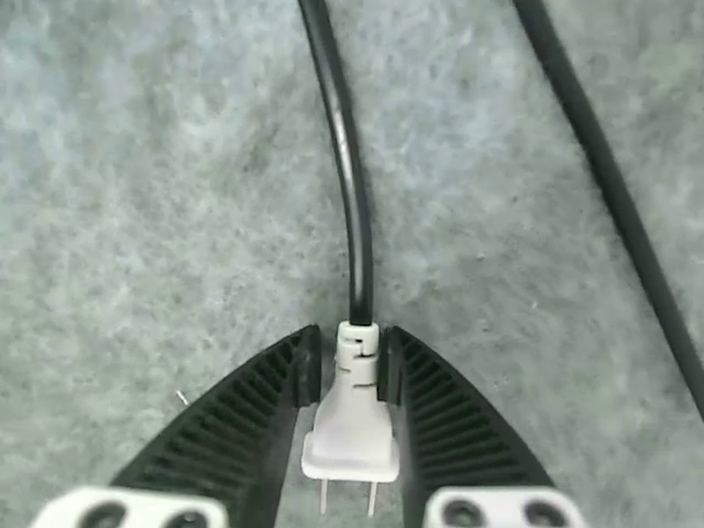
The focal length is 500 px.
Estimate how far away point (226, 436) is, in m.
0.090
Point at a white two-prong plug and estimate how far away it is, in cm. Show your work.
Pixel: (350, 444)
Edge pixels: (349, 480), (361, 325)
Size in the image = √((361 − 349)² + (480 − 325)²) = 155 px
Physical size ≈ 4.0 cm
Depth = focal length × physical size ÷ size in the image = 500 × 4.0 ÷ 155 = 12.9 cm
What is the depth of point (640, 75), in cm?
12.8
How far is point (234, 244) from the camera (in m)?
0.126
